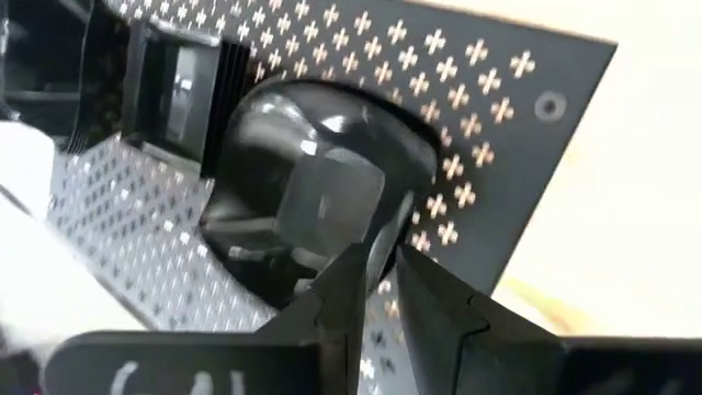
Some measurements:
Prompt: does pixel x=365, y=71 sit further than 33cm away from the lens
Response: No.

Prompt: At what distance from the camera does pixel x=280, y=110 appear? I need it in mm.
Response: 132mm.

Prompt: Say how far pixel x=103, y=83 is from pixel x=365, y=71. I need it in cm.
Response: 14.1cm.

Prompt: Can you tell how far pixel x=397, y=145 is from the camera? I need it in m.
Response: 0.121m.

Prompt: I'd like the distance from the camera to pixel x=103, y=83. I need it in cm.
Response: 18.3cm.

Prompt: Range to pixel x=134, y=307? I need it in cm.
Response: 24.5cm.

